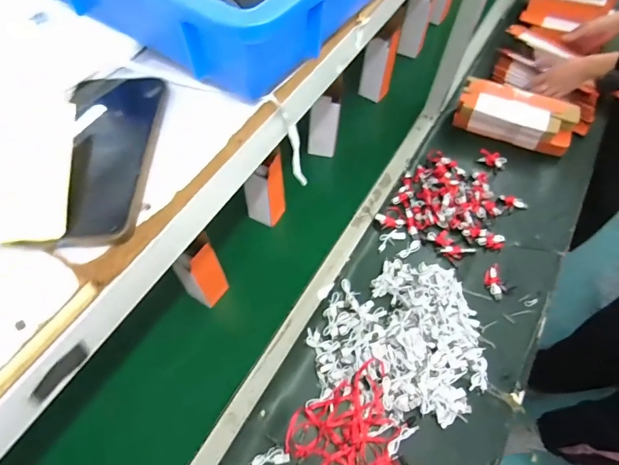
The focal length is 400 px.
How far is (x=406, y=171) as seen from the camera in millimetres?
995

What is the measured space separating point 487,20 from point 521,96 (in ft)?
1.907

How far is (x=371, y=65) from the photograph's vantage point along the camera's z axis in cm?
104.8

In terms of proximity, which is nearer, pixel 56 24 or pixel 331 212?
pixel 56 24

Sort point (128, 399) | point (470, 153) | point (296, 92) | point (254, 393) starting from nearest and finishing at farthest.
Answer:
point (296, 92) < point (254, 393) < point (128, 399) < point (470, 153)

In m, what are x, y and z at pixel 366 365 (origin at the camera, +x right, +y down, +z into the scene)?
(0.102, 0.237, 0.708)

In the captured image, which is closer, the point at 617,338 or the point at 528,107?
the point at 617,338

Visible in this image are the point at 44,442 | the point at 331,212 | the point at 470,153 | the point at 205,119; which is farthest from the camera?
the point at 331,212

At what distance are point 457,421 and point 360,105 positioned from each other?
847 mm

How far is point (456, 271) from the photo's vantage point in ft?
2.791

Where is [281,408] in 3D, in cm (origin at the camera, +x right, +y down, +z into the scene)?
(-4.9, 31.3, 70.3)

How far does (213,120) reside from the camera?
12.40 inches

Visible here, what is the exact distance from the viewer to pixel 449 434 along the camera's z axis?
2.252ft

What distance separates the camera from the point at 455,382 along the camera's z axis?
0.723 m

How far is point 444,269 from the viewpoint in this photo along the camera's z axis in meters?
0.825

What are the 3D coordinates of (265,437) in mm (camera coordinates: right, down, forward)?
(-75, 352, 680)

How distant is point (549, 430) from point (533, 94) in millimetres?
964

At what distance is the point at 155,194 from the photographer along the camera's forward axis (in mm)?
278

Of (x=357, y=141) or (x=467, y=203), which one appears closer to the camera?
(x=467, y=203)

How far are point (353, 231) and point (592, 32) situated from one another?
0.979 m

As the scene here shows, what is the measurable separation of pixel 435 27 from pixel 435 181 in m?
0.677

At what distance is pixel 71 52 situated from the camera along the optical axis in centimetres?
34.3

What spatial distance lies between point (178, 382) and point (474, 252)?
787 millimetres
